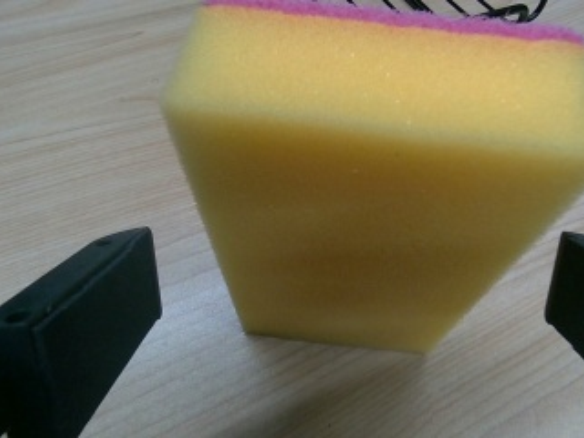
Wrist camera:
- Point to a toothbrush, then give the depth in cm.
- No toothbrush in this image.
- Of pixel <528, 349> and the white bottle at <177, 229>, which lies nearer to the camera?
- Not found.
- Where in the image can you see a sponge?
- <382, 172>
